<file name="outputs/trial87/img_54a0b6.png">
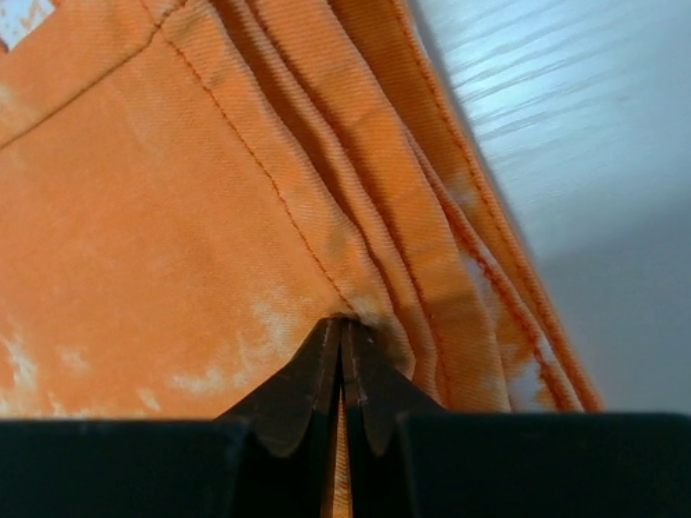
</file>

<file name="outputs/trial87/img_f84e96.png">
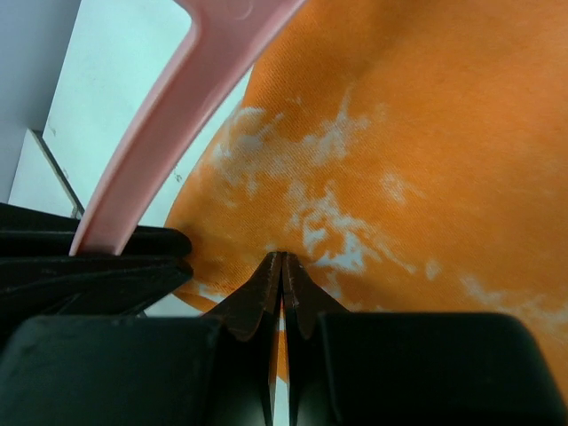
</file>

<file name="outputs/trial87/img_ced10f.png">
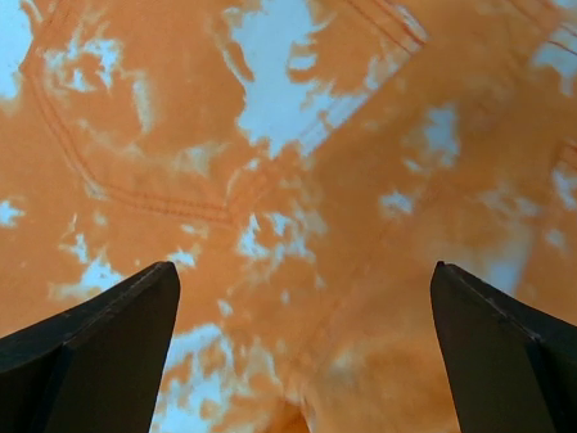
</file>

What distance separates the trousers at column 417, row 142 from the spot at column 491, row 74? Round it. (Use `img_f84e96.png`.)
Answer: ~3cm.
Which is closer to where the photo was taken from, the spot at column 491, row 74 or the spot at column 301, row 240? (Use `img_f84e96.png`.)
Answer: The spot at column 491, row 74.
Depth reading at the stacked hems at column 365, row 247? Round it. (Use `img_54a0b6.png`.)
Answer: ~13cm.
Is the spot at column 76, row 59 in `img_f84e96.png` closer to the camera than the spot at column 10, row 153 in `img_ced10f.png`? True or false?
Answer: False.
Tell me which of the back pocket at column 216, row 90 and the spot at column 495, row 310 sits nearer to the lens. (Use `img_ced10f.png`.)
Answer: The spot at column 495, row 310.
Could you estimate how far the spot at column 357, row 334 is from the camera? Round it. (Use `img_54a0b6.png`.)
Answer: ~13cm.
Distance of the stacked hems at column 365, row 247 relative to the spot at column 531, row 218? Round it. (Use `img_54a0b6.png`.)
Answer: ~4cm.
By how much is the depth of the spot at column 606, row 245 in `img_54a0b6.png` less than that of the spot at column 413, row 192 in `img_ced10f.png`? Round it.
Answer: 10cm.
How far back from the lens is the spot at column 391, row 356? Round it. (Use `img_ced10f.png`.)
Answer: ~25cm.
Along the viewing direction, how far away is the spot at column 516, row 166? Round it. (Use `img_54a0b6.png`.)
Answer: ~13cm.
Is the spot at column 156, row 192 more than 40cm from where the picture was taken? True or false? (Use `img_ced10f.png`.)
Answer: False.
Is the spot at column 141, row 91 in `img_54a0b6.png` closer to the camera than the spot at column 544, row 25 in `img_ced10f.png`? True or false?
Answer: True.
